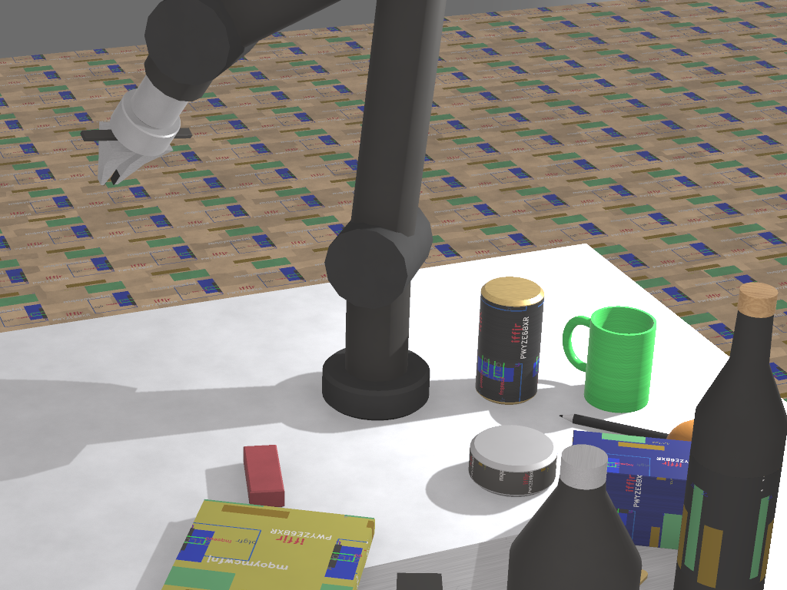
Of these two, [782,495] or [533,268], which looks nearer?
[782,495]

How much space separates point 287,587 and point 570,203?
332.2 cm

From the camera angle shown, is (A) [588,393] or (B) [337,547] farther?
(A) [588,393]

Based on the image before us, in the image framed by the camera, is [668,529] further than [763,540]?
Yes

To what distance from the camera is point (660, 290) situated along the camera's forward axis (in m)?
4.20

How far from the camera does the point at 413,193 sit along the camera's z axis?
1.67 m

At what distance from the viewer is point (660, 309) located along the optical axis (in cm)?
201.0

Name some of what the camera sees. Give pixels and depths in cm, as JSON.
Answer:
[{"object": "bottle", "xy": [735, 460], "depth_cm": 137.7}, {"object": "pen", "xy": [613, 426], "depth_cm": 174.0}]

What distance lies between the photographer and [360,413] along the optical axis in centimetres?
174.7

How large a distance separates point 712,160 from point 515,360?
338.7 cm

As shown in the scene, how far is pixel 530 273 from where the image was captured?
2.09 m

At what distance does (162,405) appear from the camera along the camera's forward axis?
1.77m

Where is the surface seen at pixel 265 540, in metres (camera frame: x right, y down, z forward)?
(-0.114, 0.220, 1.522)

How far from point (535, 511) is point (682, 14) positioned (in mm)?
5053

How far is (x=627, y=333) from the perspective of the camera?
181.3 cm

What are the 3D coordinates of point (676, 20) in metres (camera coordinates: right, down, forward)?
(1.054, -1.022, 6.330)

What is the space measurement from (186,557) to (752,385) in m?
0.51

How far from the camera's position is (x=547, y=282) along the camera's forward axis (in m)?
2.07
